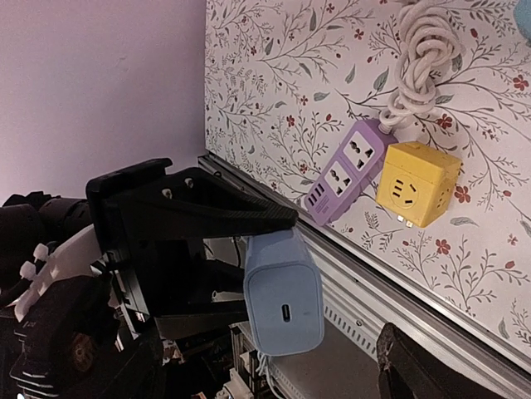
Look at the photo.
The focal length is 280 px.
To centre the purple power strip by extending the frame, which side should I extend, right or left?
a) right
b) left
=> a
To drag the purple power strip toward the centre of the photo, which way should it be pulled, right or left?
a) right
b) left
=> b
